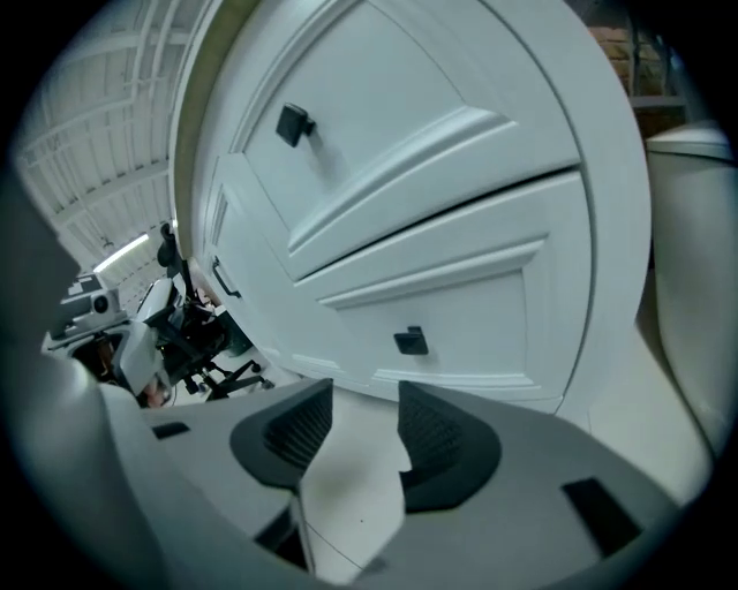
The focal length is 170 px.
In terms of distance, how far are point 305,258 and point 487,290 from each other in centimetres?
17.6

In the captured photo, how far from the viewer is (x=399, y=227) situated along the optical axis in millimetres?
118

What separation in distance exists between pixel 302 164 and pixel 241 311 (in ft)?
1.73

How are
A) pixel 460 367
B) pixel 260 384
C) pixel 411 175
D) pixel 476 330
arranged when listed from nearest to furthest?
pixel 411 175 → pixel 476 330 → pixel 460 367 → pixel 260 384

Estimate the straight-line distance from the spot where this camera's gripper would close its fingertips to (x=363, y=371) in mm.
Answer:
187

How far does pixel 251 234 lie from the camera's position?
0.22m

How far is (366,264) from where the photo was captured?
148 millimetres

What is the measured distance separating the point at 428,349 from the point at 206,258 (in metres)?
0.63

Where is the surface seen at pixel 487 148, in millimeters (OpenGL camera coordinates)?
(61, 74, -64)

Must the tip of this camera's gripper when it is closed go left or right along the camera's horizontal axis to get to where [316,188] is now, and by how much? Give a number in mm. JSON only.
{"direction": "left", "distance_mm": 37}

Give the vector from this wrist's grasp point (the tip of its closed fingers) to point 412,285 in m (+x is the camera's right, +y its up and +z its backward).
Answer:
(0.042, 0.059, -0.031)

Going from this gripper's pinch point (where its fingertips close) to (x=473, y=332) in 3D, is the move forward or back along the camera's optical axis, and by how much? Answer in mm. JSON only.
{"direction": "forward", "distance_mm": 31}

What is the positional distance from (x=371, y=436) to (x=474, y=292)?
46.6 centimetres

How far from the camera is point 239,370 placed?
35.29 inches

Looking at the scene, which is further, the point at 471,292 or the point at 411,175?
the point at 471,292

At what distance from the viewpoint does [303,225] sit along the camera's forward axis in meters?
0.16

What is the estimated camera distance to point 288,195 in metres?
0.15

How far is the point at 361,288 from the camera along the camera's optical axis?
169mm

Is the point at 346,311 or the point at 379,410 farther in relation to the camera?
the point at 379,410

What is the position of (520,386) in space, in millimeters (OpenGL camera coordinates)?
(151, -94, -129)

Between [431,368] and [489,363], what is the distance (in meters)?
0.07

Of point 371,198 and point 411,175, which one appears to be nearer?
point 411,175

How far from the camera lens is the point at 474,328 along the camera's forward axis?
0.445 ft

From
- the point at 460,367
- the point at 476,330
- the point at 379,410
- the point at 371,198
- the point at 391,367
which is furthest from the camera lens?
the point at 379,410

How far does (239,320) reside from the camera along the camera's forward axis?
1.918 feet

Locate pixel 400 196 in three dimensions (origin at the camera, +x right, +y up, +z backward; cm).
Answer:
(2.0, 6.1, -10.2)

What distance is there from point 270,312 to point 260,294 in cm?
4.7
